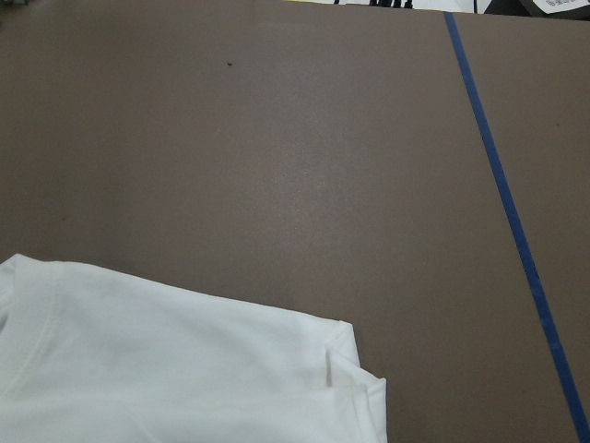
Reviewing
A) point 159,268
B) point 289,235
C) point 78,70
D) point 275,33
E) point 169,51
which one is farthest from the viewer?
point 275,33

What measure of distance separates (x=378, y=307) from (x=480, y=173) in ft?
0.488

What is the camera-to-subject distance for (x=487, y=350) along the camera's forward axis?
285 mm

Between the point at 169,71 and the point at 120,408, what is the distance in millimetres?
245

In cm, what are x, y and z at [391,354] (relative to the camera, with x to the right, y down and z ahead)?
(6.1, 8.6, 27.3)

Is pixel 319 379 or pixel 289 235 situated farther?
pixel 289 235

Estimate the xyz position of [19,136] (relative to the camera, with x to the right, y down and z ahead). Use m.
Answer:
(-0.192, -0.058, 0.295)

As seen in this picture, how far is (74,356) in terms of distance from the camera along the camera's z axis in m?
0.242

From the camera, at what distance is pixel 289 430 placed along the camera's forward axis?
0.773 ft

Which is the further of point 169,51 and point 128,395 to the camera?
point 169,51

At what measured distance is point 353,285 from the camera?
289 mm

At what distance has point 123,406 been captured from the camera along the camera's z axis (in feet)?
0.770

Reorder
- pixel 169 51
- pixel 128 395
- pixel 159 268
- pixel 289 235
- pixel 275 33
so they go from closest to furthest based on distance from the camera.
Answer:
pixel 128 395
pixel 159 268
pixel 289 235
pixel 169 51
pixel 275 33

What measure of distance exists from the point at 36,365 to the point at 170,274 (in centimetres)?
8.7

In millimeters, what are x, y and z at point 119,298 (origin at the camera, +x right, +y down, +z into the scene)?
(-107, 48, 259)

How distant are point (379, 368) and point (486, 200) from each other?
0.161 m

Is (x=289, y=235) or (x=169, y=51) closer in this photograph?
(x=289, y=235)

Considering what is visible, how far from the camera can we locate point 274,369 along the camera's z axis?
251 millimetres

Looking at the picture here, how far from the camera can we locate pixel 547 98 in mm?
396

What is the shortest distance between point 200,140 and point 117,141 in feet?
0.191

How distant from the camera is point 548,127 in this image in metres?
0.380

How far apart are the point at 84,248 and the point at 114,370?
80 mm

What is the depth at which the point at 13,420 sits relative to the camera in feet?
0.735
